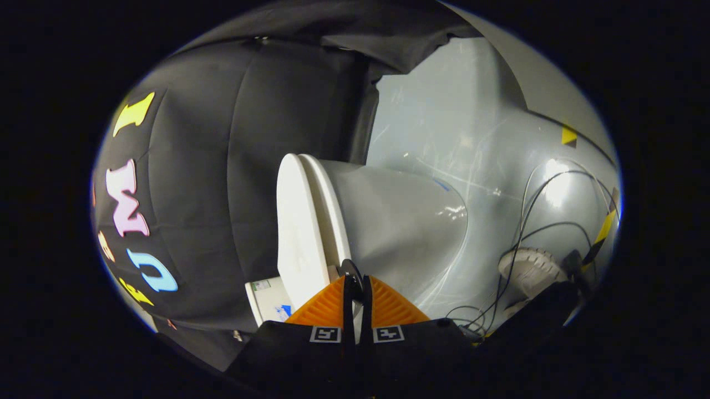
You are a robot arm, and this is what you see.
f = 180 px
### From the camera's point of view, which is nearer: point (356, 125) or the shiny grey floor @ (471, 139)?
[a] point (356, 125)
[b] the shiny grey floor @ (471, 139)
[b] the shiny grey floor @ (471, 139)

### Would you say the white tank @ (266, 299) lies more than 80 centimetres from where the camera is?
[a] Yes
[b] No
[b] No

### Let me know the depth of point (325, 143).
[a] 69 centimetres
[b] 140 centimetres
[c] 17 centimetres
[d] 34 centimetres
[a] 69 centimetres

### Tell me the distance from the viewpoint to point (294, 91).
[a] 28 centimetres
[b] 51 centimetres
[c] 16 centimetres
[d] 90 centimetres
[b] 51 centimetres

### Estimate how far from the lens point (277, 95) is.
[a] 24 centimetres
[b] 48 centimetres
[b] 48 centimetres

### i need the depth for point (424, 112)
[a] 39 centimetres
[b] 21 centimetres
[a] 39 centimetres

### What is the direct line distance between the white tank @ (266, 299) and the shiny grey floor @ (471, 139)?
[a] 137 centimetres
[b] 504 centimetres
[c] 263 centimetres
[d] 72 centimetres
[d] 72 centimetres

